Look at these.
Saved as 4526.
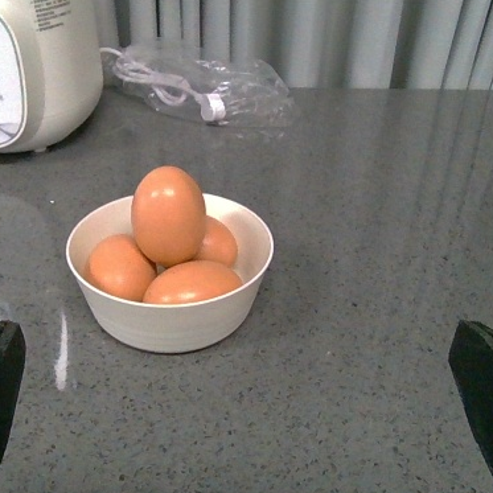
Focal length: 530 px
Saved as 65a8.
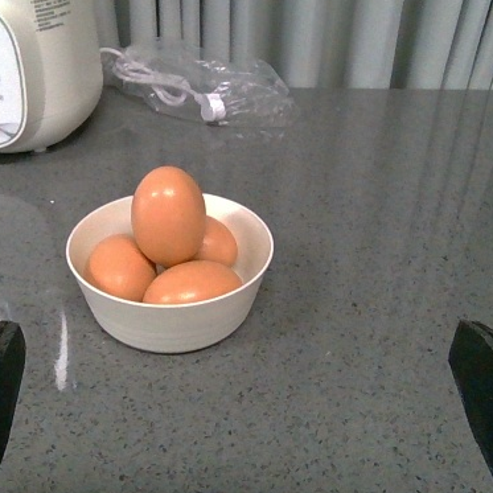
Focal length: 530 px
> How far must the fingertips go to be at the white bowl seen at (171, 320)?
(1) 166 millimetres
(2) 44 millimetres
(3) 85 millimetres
1
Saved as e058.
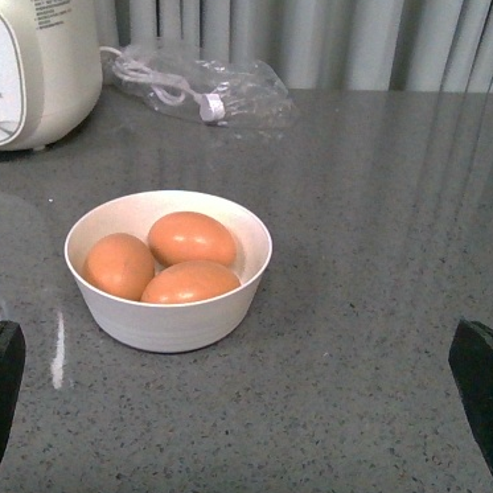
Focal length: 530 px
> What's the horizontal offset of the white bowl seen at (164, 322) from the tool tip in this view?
18 millimetres to the left
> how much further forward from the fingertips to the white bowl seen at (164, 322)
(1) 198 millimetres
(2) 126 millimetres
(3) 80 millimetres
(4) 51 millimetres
2
